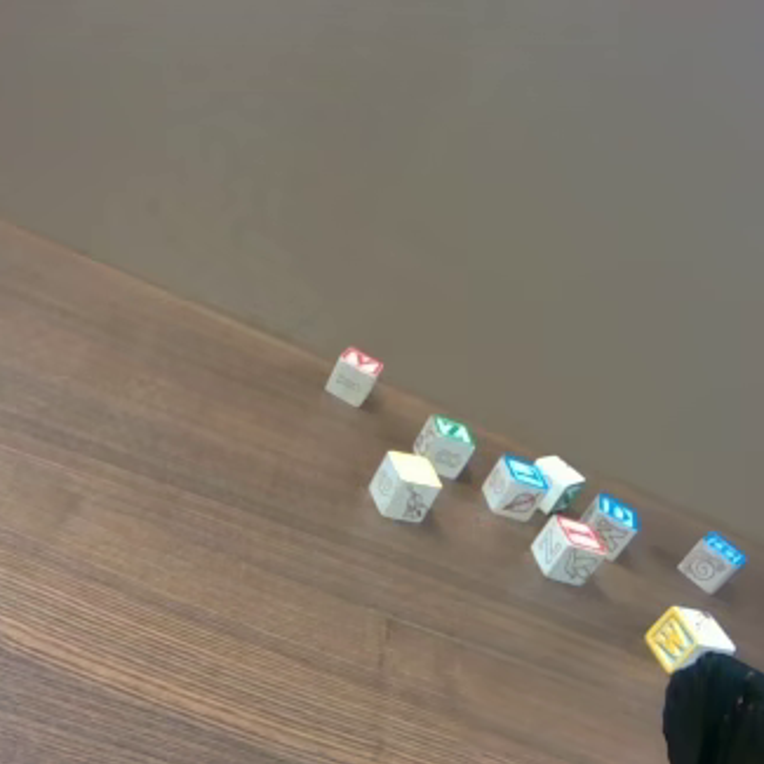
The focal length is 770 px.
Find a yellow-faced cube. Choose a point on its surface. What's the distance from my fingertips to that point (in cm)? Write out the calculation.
Where the fingertips would meet: at (311, 694), depth ≈ 9.5 cm
Yellow-faced cube: at (685, 635), depth ≈ 44.6 cm
Ahead = object depth − fingertip depth = 44.6 − 9.5 = 35.1 cm
Right of the fingertips ≈ 21.6 cm
Down from the fingertips ≈ 9.0 cm
Total distance = √(ahead² + right² + down²) = √(35.1² + 21.6² + 9.0²) = 42.2 cm
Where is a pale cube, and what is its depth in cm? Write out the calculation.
Pixel: (403, 485)
Edges: (390, 515), (420, 456)
Size in pixels = √((420 − 390)² + (515 − 456)²) = 66 px
Real size ≈ 4.1 cm
Distance from the camera = focal length × real size / size in pixels = 770 × 4.1 / 66 = 47.8 cm
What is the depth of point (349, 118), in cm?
55.2
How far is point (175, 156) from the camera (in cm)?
57.7
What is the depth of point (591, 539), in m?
0.486
